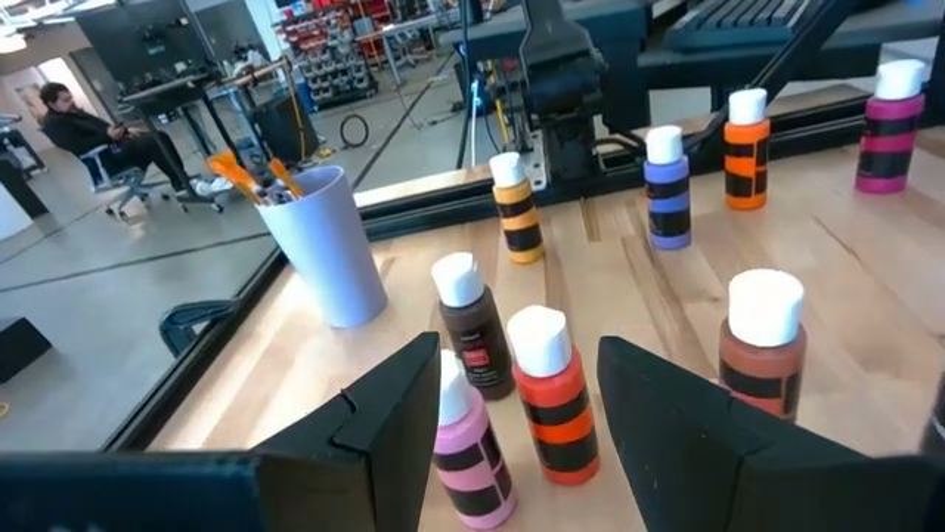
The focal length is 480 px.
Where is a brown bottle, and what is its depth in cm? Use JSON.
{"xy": [467, 303], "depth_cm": 27.9}
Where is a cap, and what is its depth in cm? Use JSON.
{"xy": [765, 290], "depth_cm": 19.6}
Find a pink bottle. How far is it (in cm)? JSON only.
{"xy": [467, 455], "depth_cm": 21.4}
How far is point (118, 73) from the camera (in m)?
3.226
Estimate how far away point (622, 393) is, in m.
0.092
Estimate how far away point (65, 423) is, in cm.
189.8
